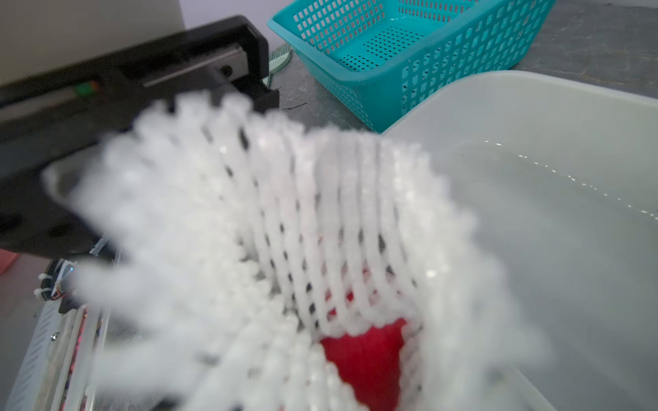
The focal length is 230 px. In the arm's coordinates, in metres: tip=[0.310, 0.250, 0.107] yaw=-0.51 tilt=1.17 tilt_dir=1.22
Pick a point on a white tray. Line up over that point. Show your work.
White tray: at (569, 249)
Going straight down, the gripper lands at: (378, 360)
Gap right in the picture: about 0.138 m
Gap up in the picture: about 0.054 m
Picture right, in the arm's axes = (cos(yaw), sin(yaw)) = (cos(-0.51), sin(-0.51)) = (0.873, -0.488)
Picture up, in the arm's axes = (-sin(yaw), cos(yaw)) = (0.488, 0.873)
Move = gap right * picture right + gap up * picture up = 0.138 * (0.873, -0.488) + 0.054 * (0.488, 0.873) = (0.147, -0.020) m
Goal = tip + move = (0.310, 0.250) + (0.147, -0.020) = (0.457, 0.230) m
Distance to move = sqrt(0.147^2 + (-0.020)^2) = 0.148 m
Lined up before moving (within 0.02 m)? 0.148 >= 0.02, so no
